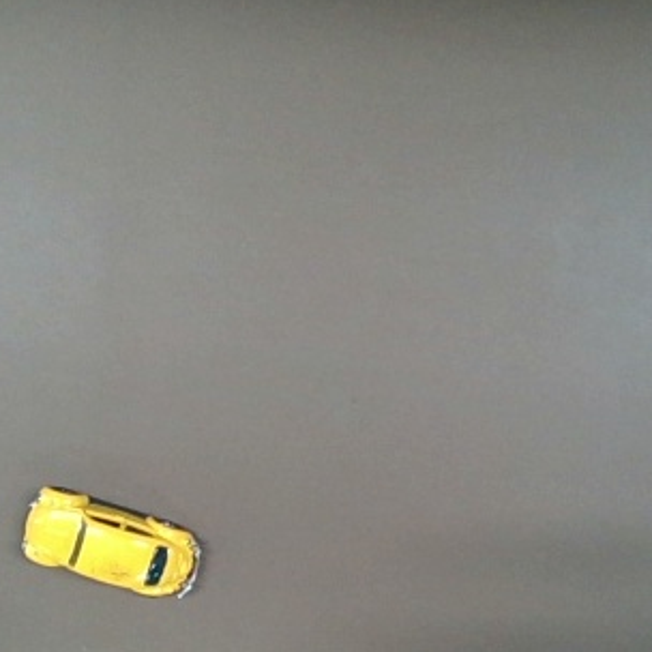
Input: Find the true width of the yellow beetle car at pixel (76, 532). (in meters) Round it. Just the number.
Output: 0.05
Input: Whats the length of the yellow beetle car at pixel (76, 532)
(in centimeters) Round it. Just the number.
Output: 11
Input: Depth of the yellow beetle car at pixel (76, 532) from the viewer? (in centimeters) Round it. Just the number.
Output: 50
